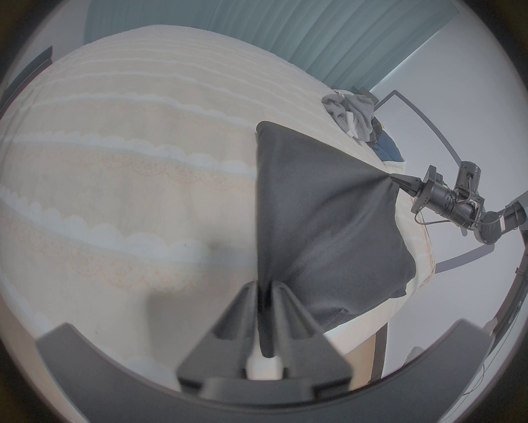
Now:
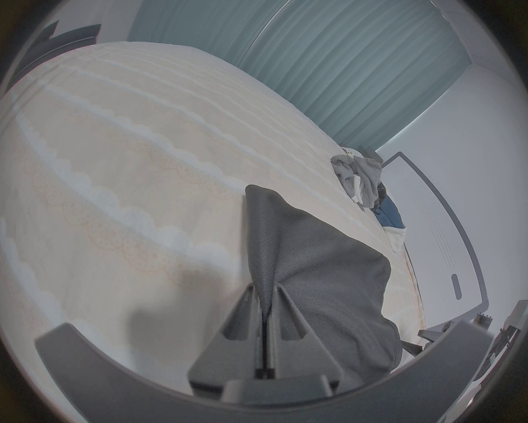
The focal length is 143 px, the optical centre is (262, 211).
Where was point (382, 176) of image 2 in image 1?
[378, 114]
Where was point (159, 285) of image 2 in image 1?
[199, 189]
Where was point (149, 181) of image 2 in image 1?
[171, 128]
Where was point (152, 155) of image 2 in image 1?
[166, 111]
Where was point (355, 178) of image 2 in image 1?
[348, 114]
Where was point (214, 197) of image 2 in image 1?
[225, 131]
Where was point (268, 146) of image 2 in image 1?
[258, 92]
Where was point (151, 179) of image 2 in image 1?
[172, 126]
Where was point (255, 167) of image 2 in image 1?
[251, 108]
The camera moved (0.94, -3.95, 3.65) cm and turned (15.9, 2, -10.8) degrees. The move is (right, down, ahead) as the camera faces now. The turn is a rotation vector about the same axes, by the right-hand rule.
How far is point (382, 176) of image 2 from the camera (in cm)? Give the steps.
In image 1: (378, 114)
Lens distortion: too large to triangulate
Depth ≈ 108.3 cm
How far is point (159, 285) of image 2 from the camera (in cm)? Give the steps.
In image 1: (199, 189)
Lens distortion: too large to triangulate
Depth ≈ 6.4 cm
